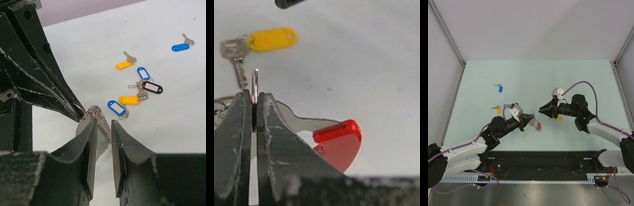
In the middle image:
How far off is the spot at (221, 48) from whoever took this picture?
approximately 35.4 cm
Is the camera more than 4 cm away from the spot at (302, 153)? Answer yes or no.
yes
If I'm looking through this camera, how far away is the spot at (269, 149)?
approximately 9.5 cm
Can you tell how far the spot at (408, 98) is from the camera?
approximately 37.7 cm
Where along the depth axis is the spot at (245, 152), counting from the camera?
approximately 9.5 cm
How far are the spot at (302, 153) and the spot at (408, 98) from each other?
approximately 29.4 cm
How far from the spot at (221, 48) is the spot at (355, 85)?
approximately 12.3 cm
